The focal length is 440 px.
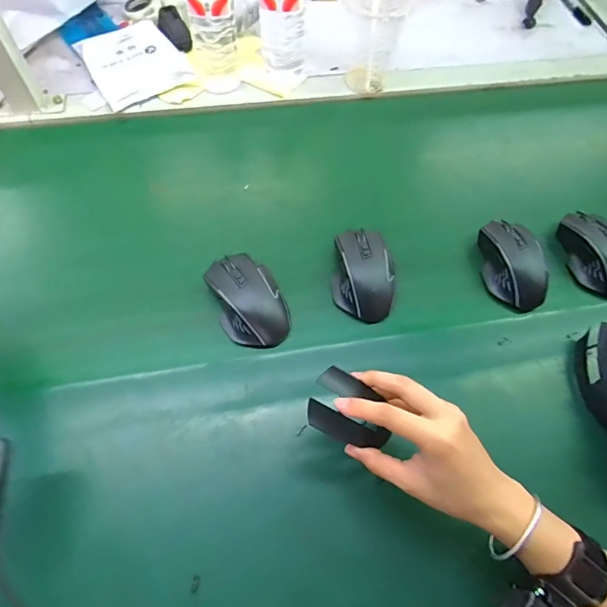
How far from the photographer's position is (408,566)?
38.4cm

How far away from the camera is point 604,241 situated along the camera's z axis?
20.61 inches

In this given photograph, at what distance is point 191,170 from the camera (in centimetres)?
82.2

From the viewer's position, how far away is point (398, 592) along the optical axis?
0.38 meters

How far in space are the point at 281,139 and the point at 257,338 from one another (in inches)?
18.45

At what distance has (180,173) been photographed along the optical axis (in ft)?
2.68

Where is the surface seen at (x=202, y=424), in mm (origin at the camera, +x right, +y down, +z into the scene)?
(-99, 119, 430)

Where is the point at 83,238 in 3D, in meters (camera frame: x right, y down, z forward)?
(-0.402, -0.119, 0.799)

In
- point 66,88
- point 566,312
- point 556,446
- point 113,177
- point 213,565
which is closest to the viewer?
point 213,565

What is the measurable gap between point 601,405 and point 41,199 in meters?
0.84

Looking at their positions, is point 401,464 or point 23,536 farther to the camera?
point 23,536

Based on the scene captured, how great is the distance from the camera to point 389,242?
87.0 cm

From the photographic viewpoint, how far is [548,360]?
481 mm

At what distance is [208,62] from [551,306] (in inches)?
22.15

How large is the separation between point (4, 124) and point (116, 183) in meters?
0.19

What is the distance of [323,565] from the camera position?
39.1 cm

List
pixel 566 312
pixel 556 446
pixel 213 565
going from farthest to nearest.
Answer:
pixel 566 312 > pixel 556 446 > pixel 213 565

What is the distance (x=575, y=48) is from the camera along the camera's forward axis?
0.81 meters

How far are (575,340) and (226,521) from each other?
1.378ft

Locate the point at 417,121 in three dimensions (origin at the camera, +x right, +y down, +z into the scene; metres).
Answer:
(0.183, -0.292, 0.705)

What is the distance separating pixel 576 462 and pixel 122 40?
2.713ft

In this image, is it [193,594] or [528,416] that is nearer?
[193,594]

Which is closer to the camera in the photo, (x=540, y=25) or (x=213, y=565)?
(x=213, y=565)
